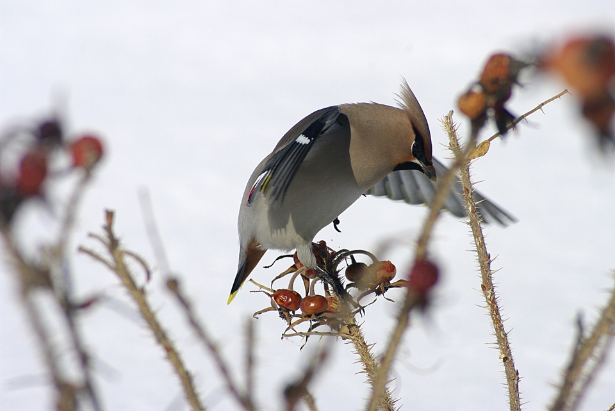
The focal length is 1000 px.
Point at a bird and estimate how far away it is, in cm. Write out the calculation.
Position in the image: (337, 176)
Endpoints: (237, 224), (430, 134)
Apparent size = sqrt((430 - 237)^2 + (224 - 134)^2) = 213 px
True size: about 14.0 cm
Depth = focal length * true size / apparent size = 1000 * 14.0 / 213 = 65.7 cm
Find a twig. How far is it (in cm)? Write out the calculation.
Position in the image: (484, 269)
Endpoints: (451, 112), (517, 410)
Apparent size = sqrt((517 - 451)^2 + (410 - 112)^2) = 305 px
True size: about 14.6 cm
Depth = focal length * true size / apparent size = 1000 * 14.6 / 305 = 47.9 cm
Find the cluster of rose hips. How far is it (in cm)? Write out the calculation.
Position in the image: (344, 299)
Endpoints: (255, 314), (437, 269)
Apparent size = sqrt((437 - 255)^2 + (314 - 269)^2) = 187 px
True size: about 9.5 cm
Depth = focal length * true size / apparent size = 1000 * 9.5 / 187 = 50.8 cm
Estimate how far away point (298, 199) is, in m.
0.659
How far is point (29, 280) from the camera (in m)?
0.298
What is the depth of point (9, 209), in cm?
30.1
